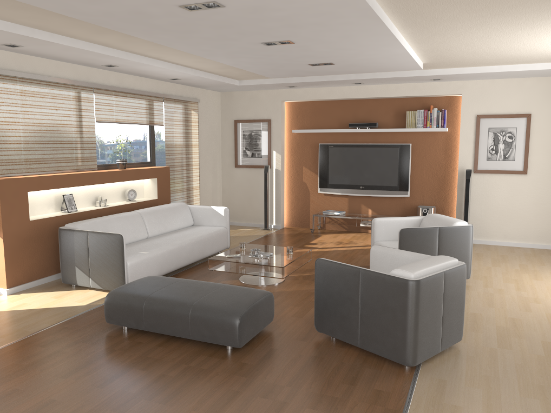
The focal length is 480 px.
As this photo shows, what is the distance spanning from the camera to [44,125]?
5.39 metres

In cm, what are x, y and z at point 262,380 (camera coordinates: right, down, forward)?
(-9, 116, 319)

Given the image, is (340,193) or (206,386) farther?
(340,193)

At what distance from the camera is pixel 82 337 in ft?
12.8

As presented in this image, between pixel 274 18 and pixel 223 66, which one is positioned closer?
pixel 274 18

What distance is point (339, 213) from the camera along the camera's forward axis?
27.0ft

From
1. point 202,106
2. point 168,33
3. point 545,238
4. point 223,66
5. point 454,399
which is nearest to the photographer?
point 454,399

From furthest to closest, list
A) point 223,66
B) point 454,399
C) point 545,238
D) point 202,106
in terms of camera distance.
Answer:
1. point 202,106
2. point 545,238
3. point 223,66
4. point 454,399

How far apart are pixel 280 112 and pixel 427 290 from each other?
229 inches

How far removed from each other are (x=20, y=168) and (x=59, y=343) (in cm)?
228

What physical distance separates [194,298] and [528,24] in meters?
3.68

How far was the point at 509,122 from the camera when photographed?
7139 millimetres

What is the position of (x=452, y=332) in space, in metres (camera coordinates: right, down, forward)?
(1.32, 0.94, 3.59)

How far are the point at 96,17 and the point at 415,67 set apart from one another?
3987mm

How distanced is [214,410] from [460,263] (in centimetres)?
211

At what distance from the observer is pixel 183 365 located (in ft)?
11.2

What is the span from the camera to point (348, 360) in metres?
3.49

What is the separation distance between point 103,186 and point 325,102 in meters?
4.07

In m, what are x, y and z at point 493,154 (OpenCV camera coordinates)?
(3.31, -0.79, 7.27)

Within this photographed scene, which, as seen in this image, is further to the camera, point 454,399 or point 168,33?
point 168,33

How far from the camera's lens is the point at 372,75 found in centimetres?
707

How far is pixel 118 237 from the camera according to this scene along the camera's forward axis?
191 inches

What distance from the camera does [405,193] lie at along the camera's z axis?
26.4 ft
